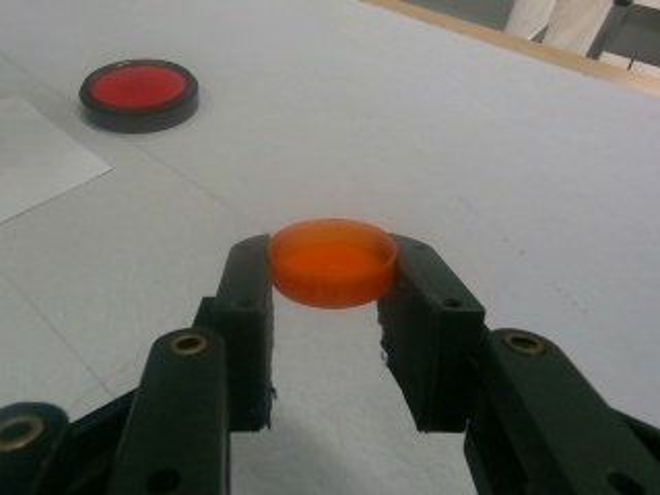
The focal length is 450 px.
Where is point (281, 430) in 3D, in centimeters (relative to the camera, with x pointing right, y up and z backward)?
(-1.6, -5.8, -14.1)

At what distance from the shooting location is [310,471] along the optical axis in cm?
13.3

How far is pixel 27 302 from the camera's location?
160 millimetres

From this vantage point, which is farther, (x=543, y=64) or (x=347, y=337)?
(x=543, y=64)

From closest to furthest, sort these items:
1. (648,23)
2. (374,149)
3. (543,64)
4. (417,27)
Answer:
(374,149) → (543,64) → (417,27) → (648,23)

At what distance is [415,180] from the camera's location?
0.242 meters

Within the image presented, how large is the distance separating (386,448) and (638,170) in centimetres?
23.0

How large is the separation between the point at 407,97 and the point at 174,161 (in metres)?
0.162

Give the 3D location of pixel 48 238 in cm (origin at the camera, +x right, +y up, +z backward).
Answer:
(-12.2, 0.4, -18.3)

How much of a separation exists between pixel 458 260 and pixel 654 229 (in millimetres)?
107

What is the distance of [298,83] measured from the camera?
0.303 meters

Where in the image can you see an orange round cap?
(333,260)

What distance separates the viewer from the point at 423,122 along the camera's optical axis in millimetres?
285

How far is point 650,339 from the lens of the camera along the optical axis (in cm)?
18.5

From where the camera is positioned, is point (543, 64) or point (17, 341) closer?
point (17, 341)

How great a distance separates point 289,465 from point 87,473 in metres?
0.087

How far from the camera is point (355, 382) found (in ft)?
0.511

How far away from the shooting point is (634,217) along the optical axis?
23.9cm

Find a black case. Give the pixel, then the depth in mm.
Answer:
(139, 93), 251 mm
